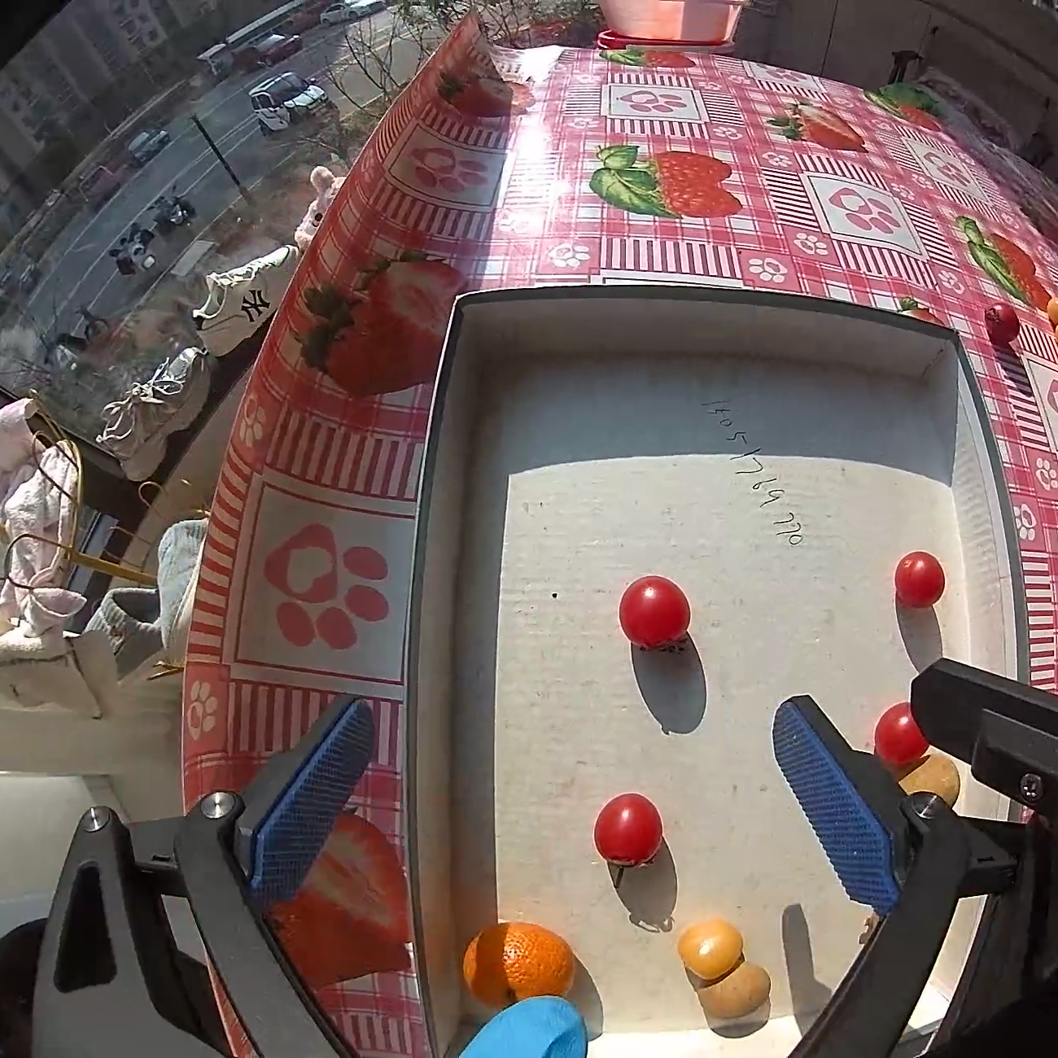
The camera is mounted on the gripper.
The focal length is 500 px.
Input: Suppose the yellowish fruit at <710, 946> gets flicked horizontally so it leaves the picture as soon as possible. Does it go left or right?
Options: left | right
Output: right
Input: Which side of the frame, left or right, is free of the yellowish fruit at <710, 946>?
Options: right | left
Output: left
